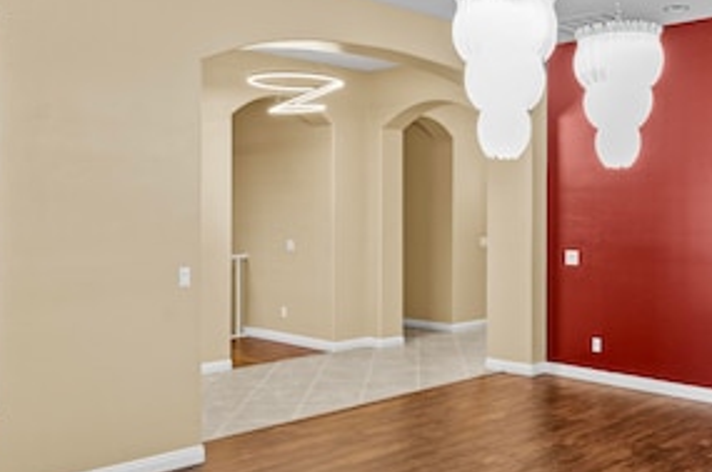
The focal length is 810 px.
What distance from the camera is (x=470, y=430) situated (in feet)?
18.0

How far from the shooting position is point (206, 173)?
802 centimetres

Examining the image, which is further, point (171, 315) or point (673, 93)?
point (673, 93)

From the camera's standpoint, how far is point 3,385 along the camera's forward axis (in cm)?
429

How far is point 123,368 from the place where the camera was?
4.72m

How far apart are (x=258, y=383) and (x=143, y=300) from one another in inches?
105

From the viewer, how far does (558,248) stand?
7.31 metres

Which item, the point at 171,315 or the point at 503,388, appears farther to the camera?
the point at 503,388

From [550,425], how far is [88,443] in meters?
2.99

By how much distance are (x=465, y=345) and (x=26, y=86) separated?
5953 mm

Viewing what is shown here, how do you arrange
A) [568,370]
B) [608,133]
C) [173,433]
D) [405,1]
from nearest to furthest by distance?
[608,133], [173,433], [405,1], [568,370]

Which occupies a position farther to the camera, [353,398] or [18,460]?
[353,398]

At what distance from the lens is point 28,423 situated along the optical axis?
14.3 ft

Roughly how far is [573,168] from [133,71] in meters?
4.01

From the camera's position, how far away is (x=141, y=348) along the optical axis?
189 inches

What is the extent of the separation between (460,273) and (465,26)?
733cm

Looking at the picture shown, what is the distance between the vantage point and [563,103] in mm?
7242

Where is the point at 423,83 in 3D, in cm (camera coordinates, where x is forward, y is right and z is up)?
(829, 71, 153)

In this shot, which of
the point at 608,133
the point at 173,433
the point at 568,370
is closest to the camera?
the point at 608,133

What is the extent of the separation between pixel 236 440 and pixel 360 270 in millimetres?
3907

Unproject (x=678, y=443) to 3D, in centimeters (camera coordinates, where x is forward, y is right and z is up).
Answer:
(504, 211, -135)

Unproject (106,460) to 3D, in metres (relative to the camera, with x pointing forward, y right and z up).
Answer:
(4.65, -1.36, -1.25)

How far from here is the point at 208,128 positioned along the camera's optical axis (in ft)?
26.0
